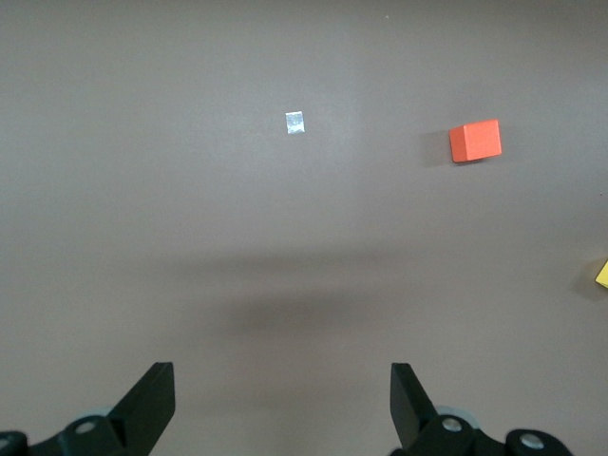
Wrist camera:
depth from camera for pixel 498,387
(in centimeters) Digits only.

60.7

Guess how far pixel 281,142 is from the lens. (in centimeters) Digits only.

53.8

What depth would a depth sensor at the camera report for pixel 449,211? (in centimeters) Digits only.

56.4

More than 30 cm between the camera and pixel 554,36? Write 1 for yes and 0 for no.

1

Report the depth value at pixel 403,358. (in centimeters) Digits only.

59.2

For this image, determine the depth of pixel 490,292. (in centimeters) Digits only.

58.4

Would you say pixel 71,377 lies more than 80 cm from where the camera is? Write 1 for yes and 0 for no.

0

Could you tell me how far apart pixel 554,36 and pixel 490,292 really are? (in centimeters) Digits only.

39.2

